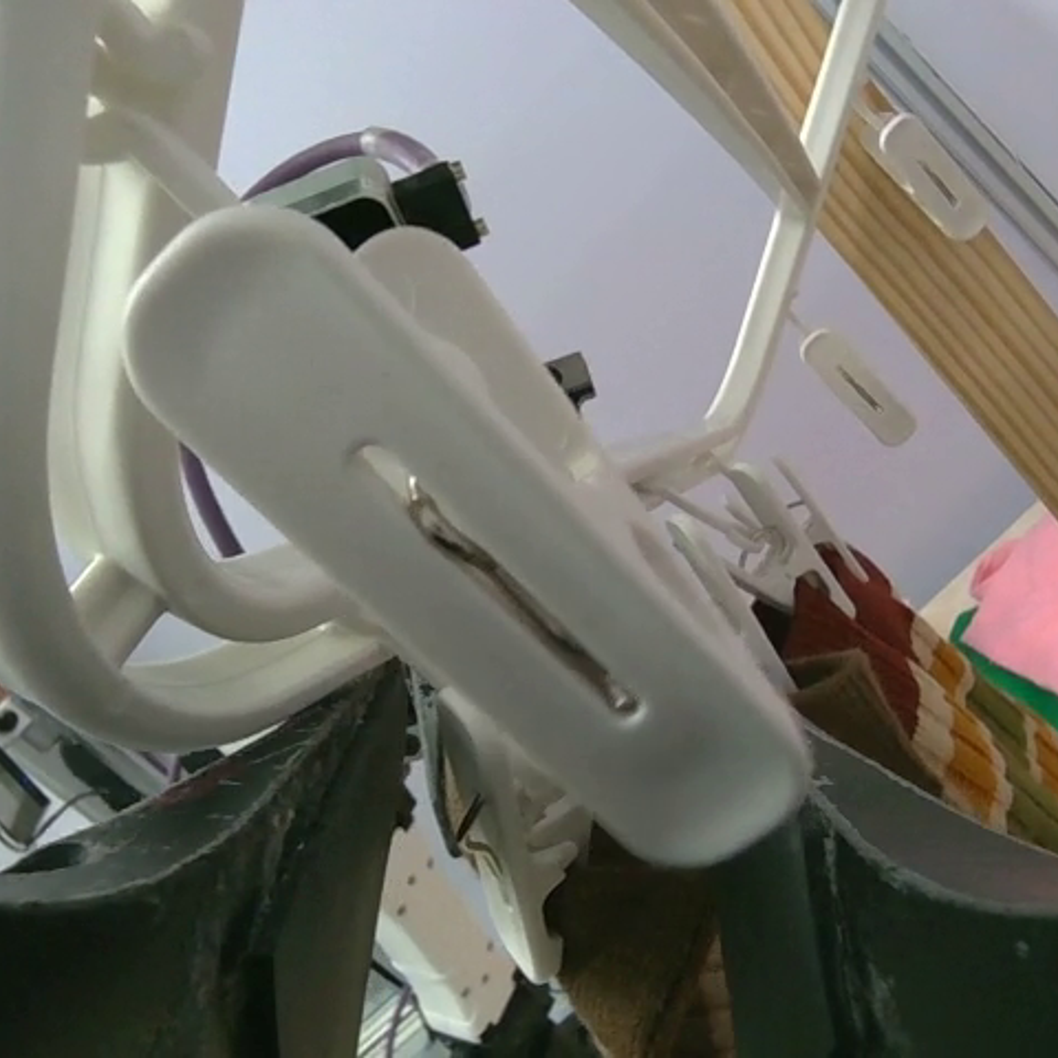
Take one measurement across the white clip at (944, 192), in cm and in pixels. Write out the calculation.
Real span ≈ 5.5 cm
Endpoints: (885, 124), (979, 232)
Span in the image = √((979 − 885)² + (232 − 124)²) = 143 px
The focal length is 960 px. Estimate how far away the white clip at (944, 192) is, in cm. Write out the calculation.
Distance from the camera = focal length × real span ÷ span in the image = 960 × 5.5 ÷ 143 = 36.9 cm
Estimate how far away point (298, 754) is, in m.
0.096
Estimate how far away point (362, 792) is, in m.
0.109
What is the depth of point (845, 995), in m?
0.068
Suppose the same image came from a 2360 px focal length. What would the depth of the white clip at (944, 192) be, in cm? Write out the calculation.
Distance from the camera = focal length × real span ÷ span in the image = 2360 × 5.5 ÷ 143 = 90.8 cm
